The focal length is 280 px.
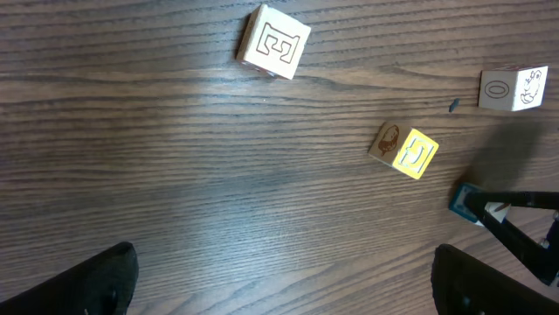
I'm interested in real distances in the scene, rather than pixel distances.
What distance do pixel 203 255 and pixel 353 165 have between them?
13.3 cm

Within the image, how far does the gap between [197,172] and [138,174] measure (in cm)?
3.7

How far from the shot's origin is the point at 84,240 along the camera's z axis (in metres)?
0.18

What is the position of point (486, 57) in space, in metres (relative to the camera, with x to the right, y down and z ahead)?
(0.170, -0.083, 0.232)

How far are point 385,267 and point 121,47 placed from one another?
27.5 centimetres

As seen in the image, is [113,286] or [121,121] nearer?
[113,286]

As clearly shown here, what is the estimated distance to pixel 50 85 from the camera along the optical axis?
0.15m

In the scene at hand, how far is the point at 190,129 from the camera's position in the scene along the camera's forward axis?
182mm

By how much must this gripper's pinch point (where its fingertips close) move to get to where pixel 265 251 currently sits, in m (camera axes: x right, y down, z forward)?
(-0.011, 0.040, 0.130)

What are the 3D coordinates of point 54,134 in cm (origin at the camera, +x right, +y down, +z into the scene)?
(-12.9, -1.4, 16.0)

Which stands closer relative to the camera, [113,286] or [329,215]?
[113,286]

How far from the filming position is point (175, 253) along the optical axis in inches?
8.01

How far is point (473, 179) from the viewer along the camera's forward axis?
0.882ft

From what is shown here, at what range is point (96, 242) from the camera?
0.608 ft

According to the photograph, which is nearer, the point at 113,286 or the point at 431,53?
the point at 113,286

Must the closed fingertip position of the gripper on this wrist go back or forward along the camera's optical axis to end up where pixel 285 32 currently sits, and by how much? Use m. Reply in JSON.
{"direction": "forward", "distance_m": 0.056}

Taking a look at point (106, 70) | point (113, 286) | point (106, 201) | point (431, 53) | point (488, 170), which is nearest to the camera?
point (113, 286)

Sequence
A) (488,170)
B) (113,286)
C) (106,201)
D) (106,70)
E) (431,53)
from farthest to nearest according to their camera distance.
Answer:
(488,170), (431,53), (106,201), (106,70), (113,286)

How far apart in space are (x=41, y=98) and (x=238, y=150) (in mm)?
114

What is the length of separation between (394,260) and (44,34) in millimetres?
308

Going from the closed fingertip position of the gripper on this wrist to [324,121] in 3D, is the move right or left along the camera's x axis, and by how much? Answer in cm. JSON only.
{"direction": "right", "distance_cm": 3.3}

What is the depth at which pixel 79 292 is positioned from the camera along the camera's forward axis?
0.225 ft

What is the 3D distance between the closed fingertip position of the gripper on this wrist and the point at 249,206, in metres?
0.12

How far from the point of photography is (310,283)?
24.8 centimetres

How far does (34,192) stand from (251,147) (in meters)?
0.13

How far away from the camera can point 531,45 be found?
241mm

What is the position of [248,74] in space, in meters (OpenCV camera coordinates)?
(-0.020, -0.053, 0.182)
